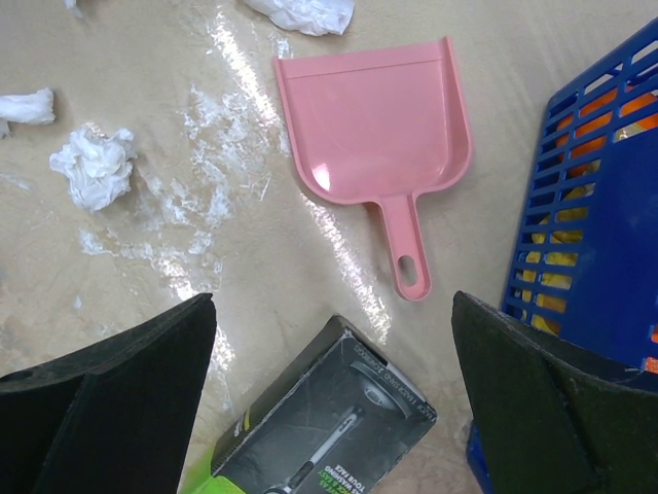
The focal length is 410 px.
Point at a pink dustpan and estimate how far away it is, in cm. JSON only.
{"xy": [377, 122], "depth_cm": 33.1}
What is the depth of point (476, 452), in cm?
33.7
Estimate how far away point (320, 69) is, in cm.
32.3
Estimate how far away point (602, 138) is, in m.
0.263
